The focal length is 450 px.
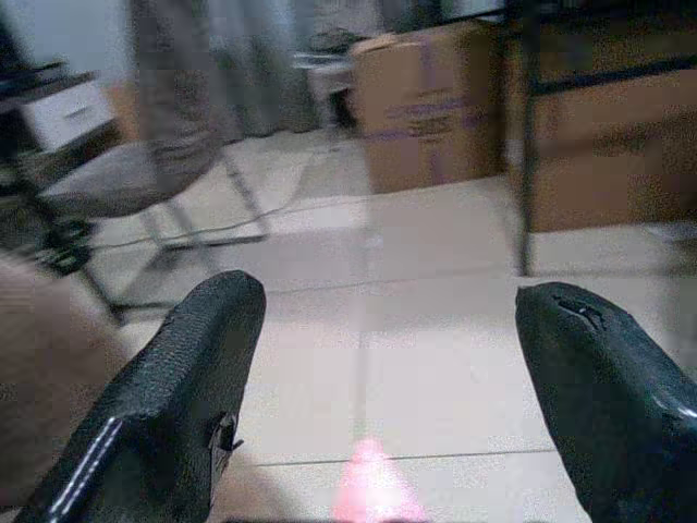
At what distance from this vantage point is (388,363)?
1.003 meters

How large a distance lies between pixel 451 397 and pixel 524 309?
0.869 metres

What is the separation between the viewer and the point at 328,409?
3.084ft

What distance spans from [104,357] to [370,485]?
0.314 metres

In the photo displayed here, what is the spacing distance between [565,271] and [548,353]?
3.818 ft

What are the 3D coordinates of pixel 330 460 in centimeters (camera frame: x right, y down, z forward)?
(-3.8, 38.3, 85.3)

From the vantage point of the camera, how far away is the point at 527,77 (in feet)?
3.005

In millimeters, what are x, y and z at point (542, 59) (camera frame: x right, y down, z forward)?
(439, -457, 1009)

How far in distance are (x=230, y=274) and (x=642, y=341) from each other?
0.079 metres

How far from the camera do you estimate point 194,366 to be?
0.066 meters

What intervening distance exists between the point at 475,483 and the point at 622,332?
808 millimetres

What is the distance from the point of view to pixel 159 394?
2.34 inches

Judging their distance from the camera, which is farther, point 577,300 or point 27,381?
point 27,381

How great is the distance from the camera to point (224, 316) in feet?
0.253

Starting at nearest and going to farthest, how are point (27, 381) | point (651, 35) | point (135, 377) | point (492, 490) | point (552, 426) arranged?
point (135, 377) < point (552, 426) < point (27, 381) < point (492, 490) < point (651, 35)

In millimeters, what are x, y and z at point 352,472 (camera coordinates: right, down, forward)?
(2, 227, 475)

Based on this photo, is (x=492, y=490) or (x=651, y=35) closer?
(x=492, y=490)

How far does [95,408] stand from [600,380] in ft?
0.243

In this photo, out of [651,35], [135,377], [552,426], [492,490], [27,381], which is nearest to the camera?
[135,377]

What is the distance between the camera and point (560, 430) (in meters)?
0.083

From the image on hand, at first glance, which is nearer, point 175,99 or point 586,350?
point 586,350

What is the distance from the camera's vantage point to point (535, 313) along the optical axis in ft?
0.296

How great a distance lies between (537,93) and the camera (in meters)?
0.926
